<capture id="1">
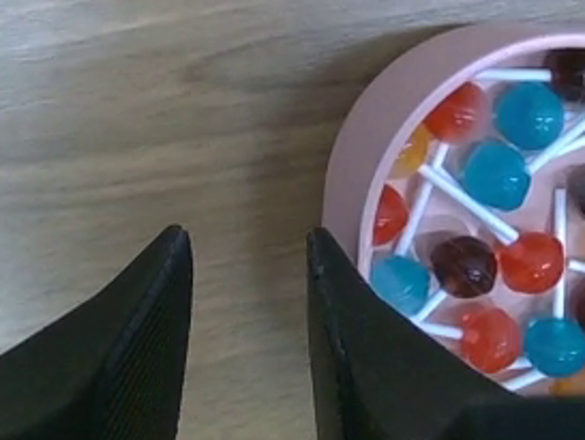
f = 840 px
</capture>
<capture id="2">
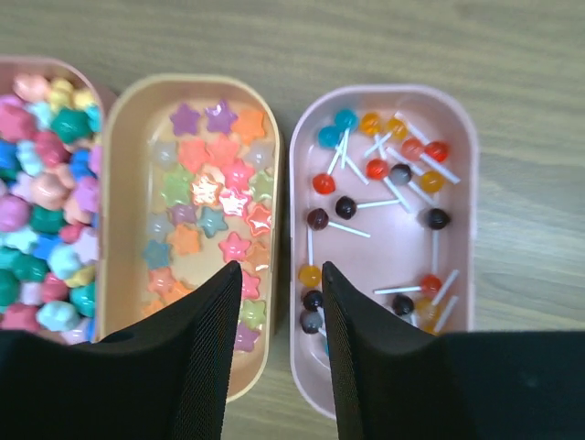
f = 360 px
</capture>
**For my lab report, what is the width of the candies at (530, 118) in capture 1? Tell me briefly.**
0.5in, roughly.

